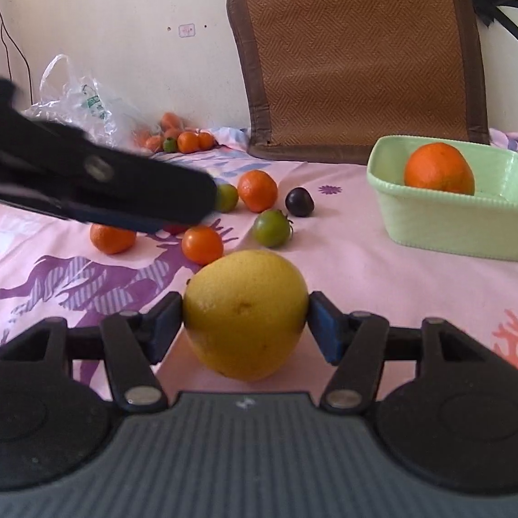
The green fruit at column 271, row 227 sits 10.0 inches from the camera.
The physical width of the green fruit at column 271, row 227 comes out to 1.1 inches.
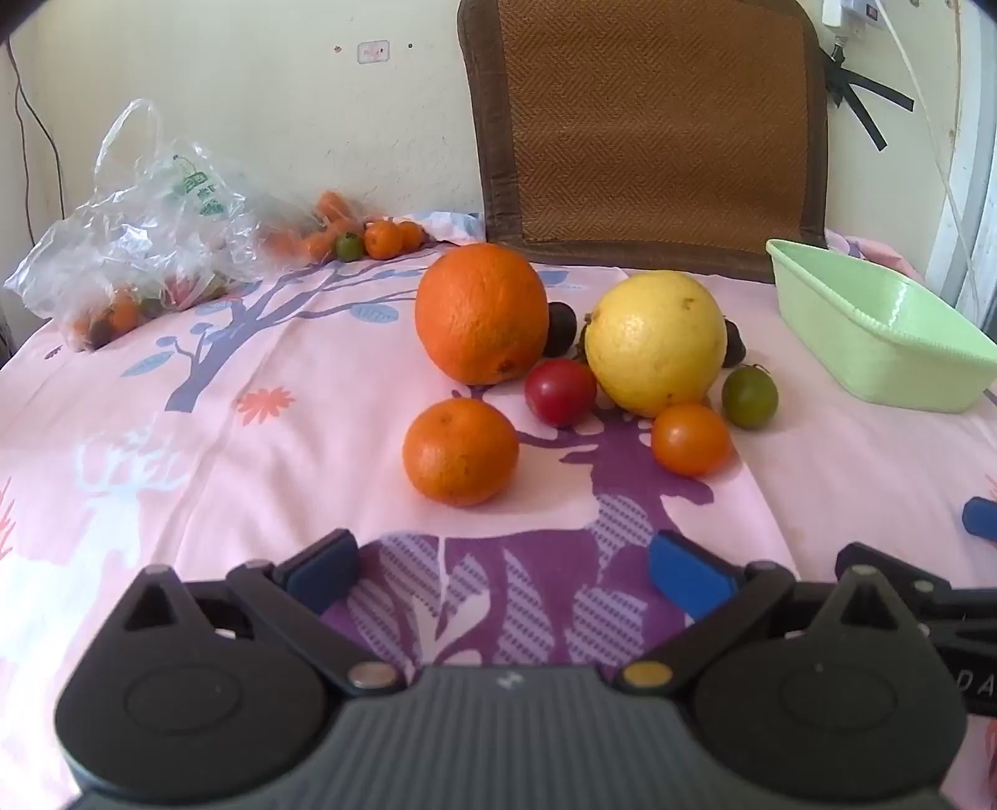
The red tomato at column 559, row 386 sits 7.5 inches from the camera.
The physical width of the small orange fruit at column 462, row 448 comes out to 1.6 inches.
